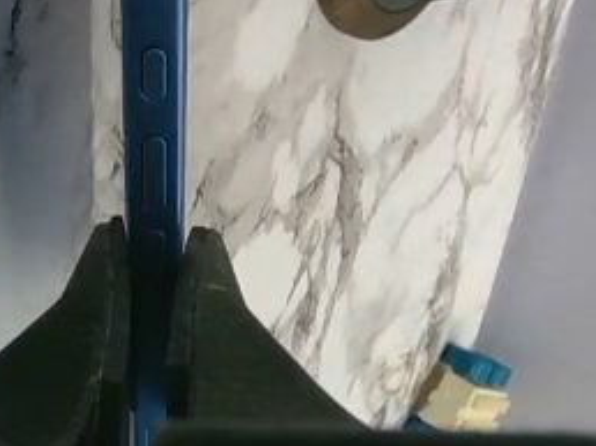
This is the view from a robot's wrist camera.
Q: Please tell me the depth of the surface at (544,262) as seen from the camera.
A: 56.7 centimetres
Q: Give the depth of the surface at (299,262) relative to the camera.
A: 33.2 centimetres
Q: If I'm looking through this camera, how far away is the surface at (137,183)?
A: 11.6 centimetres
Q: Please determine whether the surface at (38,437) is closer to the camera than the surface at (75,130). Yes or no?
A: yes
